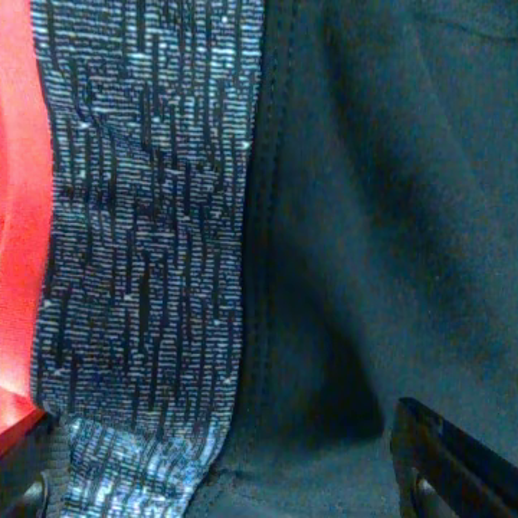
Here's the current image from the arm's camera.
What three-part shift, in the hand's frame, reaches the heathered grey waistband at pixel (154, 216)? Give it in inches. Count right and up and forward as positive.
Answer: [-0.6, 1.5, 0.8]
